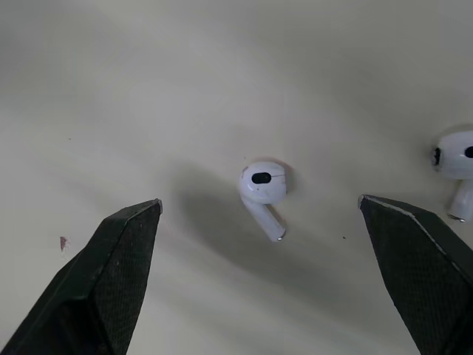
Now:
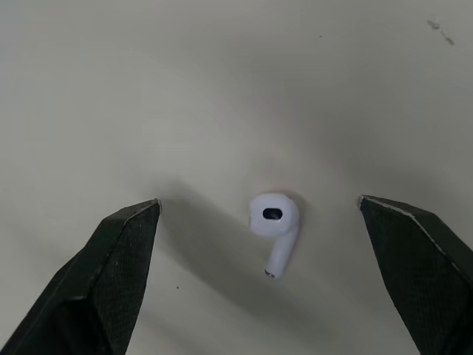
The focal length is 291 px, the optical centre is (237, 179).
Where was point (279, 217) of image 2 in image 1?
moved
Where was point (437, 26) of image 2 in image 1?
out of view
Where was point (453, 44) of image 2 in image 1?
out of view
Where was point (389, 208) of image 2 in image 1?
on the gripper
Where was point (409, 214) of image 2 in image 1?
on the gripper
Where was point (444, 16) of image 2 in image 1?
out of view
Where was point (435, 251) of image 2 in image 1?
on the gripper
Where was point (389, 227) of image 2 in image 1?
on the gripper
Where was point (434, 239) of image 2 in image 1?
on the gripper
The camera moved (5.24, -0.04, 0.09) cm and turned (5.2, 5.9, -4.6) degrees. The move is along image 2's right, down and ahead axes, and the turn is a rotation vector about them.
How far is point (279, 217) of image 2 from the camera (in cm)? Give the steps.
Same point in image 1: it moved, so can't triangulate
Depth ≈ 10.0 cm
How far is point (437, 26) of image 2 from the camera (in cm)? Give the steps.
Same point in image 1: out of view, so can't triangulate
Depth ≈ 9.2 cm
